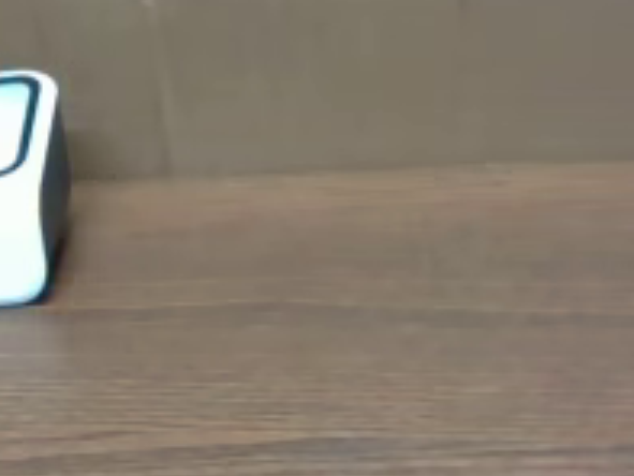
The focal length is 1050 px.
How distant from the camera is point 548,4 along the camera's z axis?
0.596 metres

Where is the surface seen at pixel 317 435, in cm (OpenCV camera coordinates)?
(-0.2, 7.8, 42.0)

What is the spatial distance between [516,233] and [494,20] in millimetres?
124

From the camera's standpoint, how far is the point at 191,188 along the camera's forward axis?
2.109ft

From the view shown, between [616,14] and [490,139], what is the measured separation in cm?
9.4

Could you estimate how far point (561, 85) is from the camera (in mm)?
615

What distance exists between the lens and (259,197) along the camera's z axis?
0.621 m

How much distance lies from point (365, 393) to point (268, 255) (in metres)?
0.135

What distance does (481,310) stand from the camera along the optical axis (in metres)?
0.495

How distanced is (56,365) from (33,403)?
32mm

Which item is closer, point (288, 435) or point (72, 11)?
point (288, 435)

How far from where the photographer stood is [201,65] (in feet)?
2.061

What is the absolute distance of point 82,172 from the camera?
2.189 ft

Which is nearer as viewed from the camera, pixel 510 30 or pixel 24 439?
pixel 24 439

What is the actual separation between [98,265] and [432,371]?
19.9 cm

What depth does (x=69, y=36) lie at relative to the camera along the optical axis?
62.8 cm

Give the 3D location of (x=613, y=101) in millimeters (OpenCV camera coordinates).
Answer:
(159, -76, 617)

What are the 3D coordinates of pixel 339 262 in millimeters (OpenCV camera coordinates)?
(9, 12, 545)

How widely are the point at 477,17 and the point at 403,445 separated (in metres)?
0.282

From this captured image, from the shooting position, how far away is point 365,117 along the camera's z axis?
63.4cm
